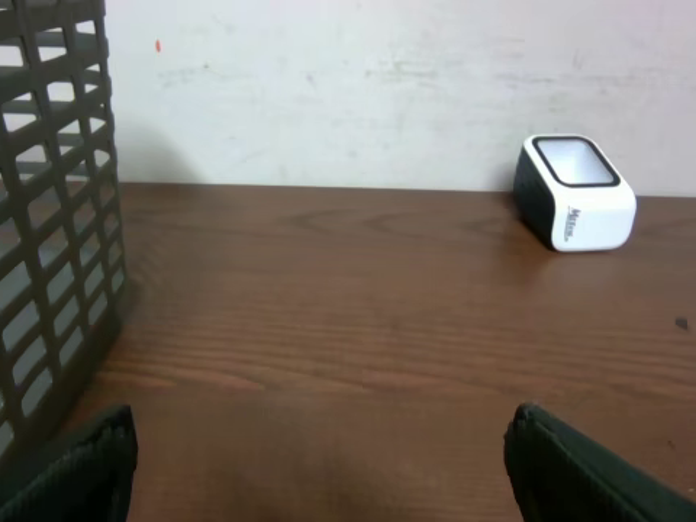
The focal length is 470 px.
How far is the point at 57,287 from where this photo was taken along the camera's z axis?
26.1 centimetres

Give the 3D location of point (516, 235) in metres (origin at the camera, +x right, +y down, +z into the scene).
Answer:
(0.185, -0.028, 0.530)

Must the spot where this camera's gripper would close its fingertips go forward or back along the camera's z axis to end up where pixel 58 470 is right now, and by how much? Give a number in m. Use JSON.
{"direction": "back", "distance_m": 0.029}

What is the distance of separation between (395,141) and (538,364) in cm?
34.0

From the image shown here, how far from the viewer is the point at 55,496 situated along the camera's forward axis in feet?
0.215

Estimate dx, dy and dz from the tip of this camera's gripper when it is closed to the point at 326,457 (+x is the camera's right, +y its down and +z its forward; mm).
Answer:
(-6, 83, 183)

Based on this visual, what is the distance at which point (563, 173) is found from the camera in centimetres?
50.0

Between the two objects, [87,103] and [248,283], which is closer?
[87,103]

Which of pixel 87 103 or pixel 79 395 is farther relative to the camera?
pixel 79 395

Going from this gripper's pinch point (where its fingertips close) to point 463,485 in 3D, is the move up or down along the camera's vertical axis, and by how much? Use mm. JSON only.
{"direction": "down", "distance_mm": 93}

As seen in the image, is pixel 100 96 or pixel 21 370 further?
pixel 100 96

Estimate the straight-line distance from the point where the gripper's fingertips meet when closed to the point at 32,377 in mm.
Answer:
206

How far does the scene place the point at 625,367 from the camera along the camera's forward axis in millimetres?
360

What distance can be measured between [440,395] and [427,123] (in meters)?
0.370

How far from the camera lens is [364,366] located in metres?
0.344

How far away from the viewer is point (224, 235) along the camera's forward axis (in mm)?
498

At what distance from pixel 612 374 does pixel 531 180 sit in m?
0.240

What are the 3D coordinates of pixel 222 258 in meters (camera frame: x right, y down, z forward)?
(-0.124, -0.002, 0.458)

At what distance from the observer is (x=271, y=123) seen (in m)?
0.581

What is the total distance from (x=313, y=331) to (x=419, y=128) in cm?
32.8

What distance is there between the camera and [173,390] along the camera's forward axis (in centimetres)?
31.2

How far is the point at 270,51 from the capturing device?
0.537 meters

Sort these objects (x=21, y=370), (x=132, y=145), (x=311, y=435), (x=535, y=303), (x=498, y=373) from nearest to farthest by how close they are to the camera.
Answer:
(x=21, y=370) < (x=311, y=435) < (x=498, y=373) < (x=535, y=303) < (x=132, y=145)

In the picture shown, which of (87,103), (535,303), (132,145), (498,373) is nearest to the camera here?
(87,103)

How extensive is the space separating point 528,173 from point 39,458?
1.761 feet

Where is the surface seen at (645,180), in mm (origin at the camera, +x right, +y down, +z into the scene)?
(387, -105, 633)

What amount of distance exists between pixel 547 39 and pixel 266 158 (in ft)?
1.165
